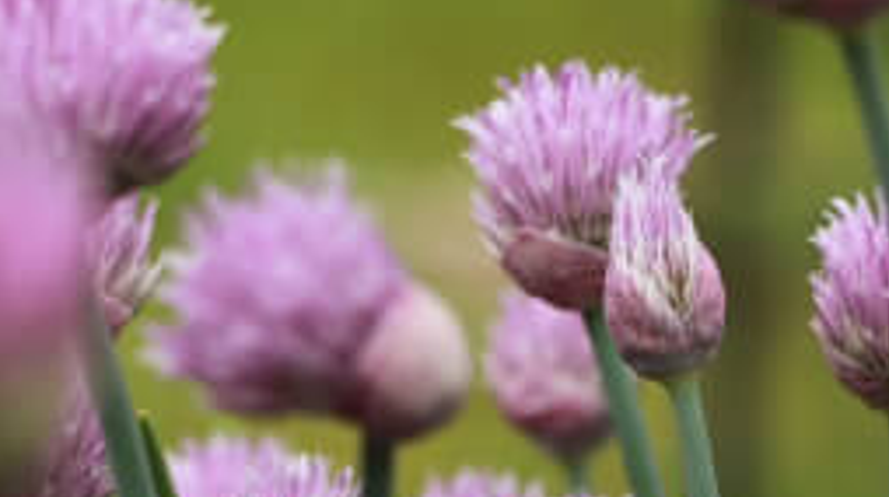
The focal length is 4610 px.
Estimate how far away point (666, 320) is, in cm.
47.1
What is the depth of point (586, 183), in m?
0.482
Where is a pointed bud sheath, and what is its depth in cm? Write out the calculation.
Location: (659, 278)
Endpoints: (645, 166), (673, 376)
Size in pixels = √((673 − 645)² + (376 − 166)²) = 212 px
Physical size ≈ 2.2 cm
Distance from the camera = focal length × physical size / size in pixels = 4610 × 2.2 / 212 = 47.8 cm
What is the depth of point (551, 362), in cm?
59.3
